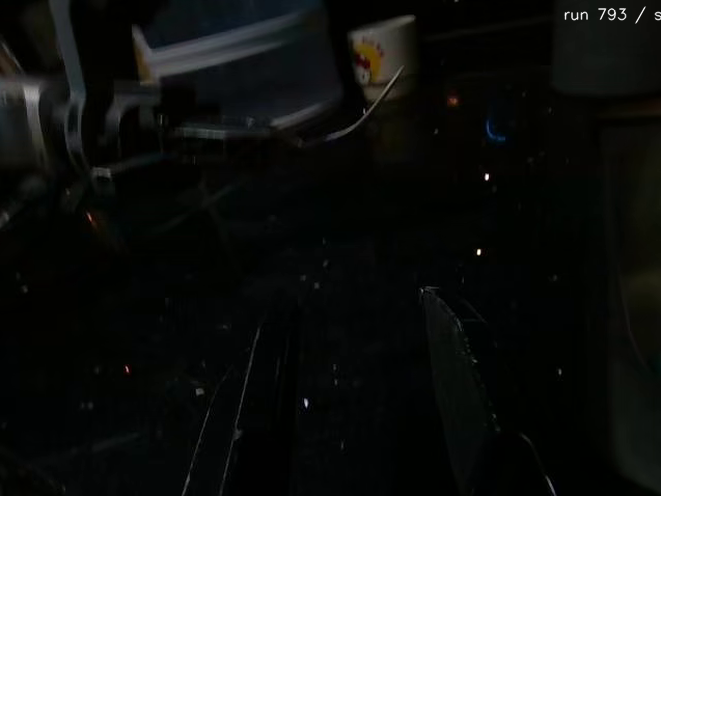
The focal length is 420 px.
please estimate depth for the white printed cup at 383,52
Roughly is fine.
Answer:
about 0.52m
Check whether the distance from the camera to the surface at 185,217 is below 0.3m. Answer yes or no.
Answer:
no
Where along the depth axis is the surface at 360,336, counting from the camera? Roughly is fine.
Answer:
about 0.19m
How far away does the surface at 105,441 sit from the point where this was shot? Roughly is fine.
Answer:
about 0.18m
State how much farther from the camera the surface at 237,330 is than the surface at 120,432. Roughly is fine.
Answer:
about 0.03m
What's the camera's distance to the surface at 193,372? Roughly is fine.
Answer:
about 0.20m
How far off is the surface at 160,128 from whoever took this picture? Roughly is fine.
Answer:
about 0.22m
